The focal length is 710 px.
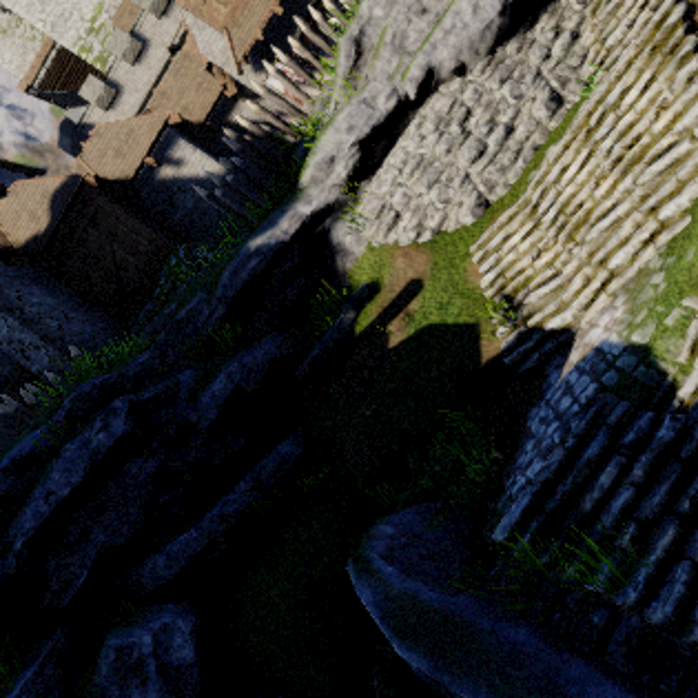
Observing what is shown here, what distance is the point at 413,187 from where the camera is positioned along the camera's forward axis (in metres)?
15.5

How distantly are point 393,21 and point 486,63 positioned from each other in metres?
2.40

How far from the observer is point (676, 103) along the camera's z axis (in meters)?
9.87

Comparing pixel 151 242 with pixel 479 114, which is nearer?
pixel 479 114

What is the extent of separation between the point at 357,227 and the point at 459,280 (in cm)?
293

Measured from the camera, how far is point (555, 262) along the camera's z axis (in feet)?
40.2

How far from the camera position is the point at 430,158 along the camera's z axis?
15374mm

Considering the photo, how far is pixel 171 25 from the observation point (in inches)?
1529

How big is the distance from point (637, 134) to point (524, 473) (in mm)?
5412

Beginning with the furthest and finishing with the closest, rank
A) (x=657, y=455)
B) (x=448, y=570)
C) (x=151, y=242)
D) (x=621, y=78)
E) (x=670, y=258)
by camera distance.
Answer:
(x=151, y=242), (x=621, y=78), (x=670, y=258), (x=448, y=570), (x=657, y=455)

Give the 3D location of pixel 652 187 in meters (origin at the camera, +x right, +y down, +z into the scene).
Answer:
(4.33, -2.35, 10.31)

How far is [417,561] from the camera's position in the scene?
879cm

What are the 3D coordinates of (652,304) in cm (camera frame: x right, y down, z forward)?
(386, -59, 924)

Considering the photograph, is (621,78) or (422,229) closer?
(621,78)

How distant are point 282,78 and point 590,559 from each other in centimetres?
1518

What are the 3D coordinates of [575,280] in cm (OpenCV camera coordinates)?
(363, -114, 1160)

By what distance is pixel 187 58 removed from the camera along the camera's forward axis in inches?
1128

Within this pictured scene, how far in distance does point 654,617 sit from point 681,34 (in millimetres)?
7813

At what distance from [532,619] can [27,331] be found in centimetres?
1667

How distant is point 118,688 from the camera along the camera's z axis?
9119 millimetres

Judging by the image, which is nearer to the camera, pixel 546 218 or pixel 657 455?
pixel 657 455

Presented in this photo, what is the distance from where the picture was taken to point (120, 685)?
9.13m

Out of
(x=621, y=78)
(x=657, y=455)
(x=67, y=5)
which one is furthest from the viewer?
(x=67, y=5)
